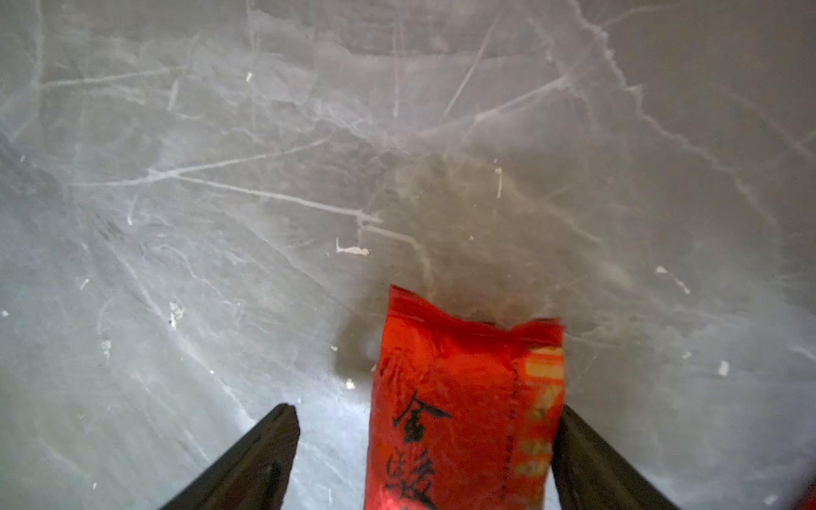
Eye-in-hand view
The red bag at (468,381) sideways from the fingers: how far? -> Right 1.4 centimeters.
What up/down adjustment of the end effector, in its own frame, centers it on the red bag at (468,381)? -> Up 2.2 centimeters.
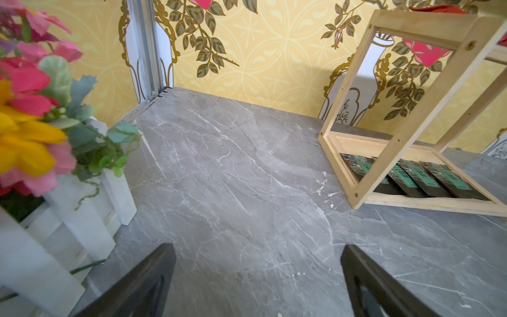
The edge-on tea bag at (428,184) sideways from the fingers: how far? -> Right 30.9 centimeters.
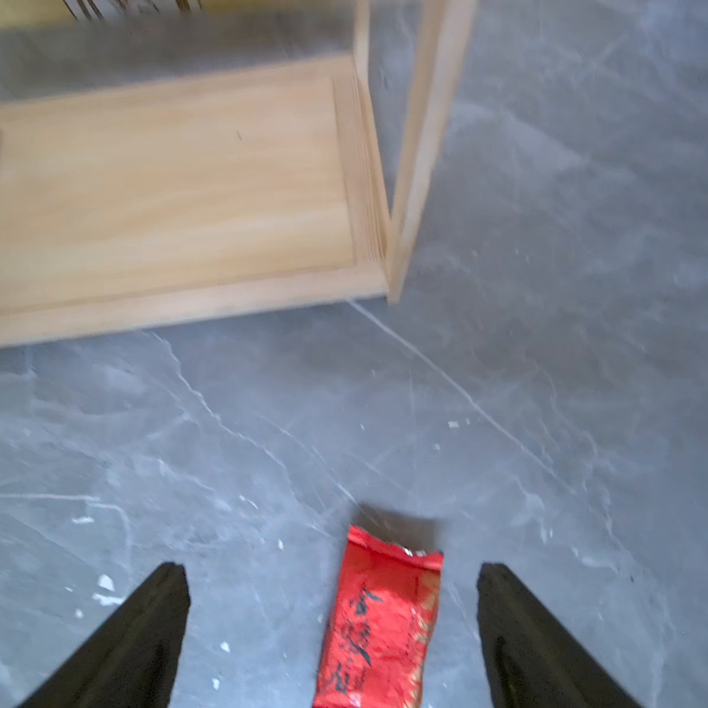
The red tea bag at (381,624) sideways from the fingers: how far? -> Right 2.9 centimeters.
